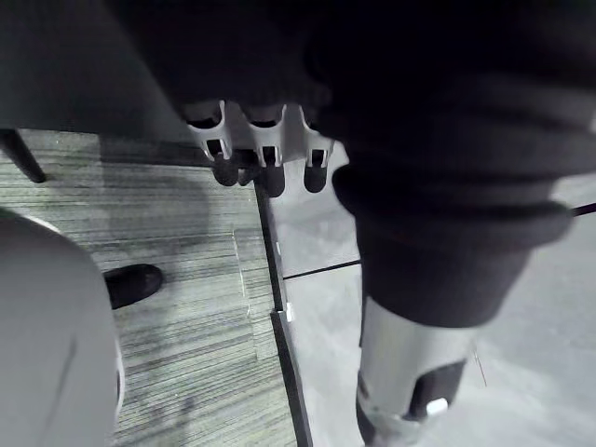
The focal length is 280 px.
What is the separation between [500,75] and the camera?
0.133 feet

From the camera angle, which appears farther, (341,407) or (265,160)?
(341,407)

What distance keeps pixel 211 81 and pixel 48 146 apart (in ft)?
2.061

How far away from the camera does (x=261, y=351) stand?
64.8cm

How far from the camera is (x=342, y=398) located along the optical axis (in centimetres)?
51.7

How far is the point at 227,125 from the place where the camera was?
13.0cm

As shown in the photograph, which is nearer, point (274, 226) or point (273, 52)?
point (273, 52)

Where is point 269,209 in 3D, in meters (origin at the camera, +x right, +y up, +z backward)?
(-0.091, 0.056, -0.690)

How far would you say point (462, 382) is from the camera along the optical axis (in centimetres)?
33.3

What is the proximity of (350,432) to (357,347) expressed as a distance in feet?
0.558

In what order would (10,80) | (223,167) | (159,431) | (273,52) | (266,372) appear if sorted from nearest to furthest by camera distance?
(273,52) → (223,167) → (10,80) → (159,431) → (266,372)

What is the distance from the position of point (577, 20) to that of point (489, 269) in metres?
0.038

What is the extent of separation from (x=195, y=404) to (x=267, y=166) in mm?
577

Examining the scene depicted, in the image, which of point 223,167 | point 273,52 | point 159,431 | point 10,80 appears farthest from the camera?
point 159,431

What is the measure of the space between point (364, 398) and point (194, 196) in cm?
63.2

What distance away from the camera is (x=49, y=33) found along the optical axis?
21.3 centimetres

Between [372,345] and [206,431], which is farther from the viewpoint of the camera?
[206,431]

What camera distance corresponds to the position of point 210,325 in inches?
23.67

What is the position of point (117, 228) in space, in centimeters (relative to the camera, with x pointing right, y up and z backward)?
(-36.3, 0.8, -54.2)

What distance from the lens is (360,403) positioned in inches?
3.17

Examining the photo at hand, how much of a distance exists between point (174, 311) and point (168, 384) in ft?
0.438

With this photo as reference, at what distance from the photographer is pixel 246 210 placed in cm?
70.0

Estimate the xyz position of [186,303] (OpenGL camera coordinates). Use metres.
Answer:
(-0.249, -0.145, -0.584)
